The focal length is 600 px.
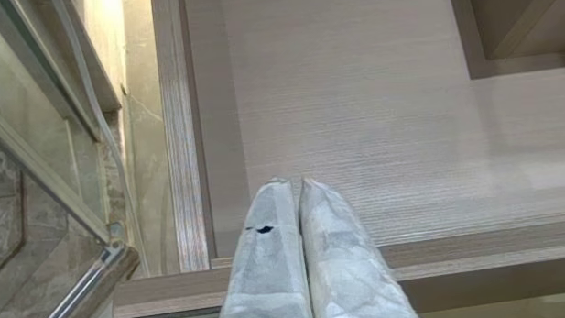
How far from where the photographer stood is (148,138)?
2.521 ft

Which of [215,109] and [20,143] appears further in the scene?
[215,109]

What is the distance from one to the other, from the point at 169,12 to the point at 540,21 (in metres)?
0.287

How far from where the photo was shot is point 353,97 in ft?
1.661

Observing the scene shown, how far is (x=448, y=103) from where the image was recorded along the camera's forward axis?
511 mm

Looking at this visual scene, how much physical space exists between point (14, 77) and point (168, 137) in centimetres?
17.7

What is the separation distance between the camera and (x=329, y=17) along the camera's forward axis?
1.750ft

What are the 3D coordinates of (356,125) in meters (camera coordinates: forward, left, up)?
(0.497, -0.058, 0.026)

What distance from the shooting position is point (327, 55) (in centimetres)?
52.0

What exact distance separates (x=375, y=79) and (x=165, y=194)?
1.101ft

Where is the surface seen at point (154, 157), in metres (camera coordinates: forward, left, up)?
(0.759, 0.169, 0.000)

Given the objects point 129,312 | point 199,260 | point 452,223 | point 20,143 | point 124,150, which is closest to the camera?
point 129,312

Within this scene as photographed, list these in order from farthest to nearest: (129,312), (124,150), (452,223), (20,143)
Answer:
(124,150) → (452,223) → (20,143) → (129,312)

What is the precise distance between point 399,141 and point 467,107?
66 mm

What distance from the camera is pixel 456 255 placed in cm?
28.1

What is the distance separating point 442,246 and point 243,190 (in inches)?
8.41

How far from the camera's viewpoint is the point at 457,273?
0.283 metres

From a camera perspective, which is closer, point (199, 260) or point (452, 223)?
point (199, 260)

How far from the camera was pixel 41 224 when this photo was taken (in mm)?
683

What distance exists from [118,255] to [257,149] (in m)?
0.267

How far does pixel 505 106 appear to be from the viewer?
0.513 meters

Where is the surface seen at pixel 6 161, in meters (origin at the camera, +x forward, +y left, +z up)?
(0.708, 0.342, -0.004)

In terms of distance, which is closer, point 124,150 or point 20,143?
point 20,143
